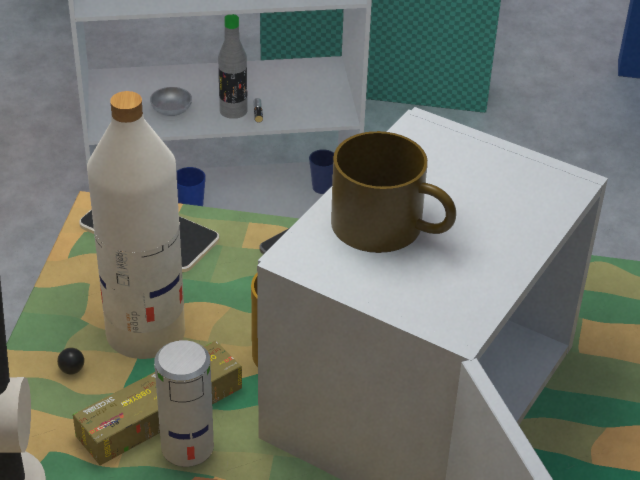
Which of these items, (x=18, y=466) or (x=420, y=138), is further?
(x=420, y=138)

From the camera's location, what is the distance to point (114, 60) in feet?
11.676

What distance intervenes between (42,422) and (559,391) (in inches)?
21.51

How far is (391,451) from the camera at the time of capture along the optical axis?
4.137 feet

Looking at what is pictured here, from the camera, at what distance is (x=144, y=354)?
4.742 feet

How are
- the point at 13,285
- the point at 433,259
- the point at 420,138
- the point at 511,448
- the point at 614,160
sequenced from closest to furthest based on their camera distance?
the point at 511,448 < the point at 433,259 < the point at 420,138 < the point at 13,285 < the point at 614,160

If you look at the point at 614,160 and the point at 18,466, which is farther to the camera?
the point at 614,160

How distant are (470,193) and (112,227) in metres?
0.357

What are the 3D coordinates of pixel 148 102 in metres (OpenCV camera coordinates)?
(-0.371, -0.298, 2.888)

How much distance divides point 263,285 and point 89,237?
1.439 ft

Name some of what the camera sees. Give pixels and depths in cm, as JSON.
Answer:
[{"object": "ball", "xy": [70, 361], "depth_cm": 141.1}, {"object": "can", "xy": [184, 402], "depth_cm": 127.1}]

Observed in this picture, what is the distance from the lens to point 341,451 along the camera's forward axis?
1305 millimetres

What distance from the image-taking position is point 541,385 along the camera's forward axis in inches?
55.76

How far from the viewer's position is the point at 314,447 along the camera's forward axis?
52.18 inches

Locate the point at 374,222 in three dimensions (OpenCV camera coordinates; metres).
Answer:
(0.049, -0.016, 1.207)

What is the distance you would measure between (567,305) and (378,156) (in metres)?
0.307

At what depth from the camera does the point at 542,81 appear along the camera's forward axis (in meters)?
3.535

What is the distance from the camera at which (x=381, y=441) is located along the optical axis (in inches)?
49.63
